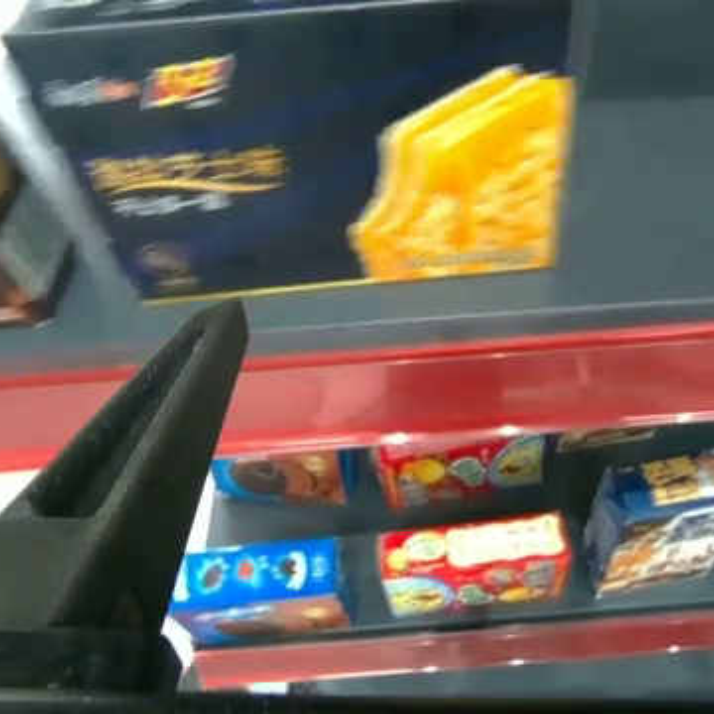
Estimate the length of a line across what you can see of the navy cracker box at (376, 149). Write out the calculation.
Physical size ≈ 14.9 cm
Opposite edges: (62, 149), (566, 149)
Size in pixels = 566 - 62 = 504 px
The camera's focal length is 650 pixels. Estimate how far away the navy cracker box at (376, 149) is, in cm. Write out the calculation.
Depth = focal length · physical size / size in pixels = 650 · 14.9 / 504 = 19.2 cm
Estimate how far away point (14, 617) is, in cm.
6.6
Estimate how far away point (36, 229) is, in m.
0.227
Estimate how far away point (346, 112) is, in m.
0.183
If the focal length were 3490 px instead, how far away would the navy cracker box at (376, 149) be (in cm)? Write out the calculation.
Depth = focal length · physical size / size in pixels = 3490 · 14.9 / 504 = 103.2 cm
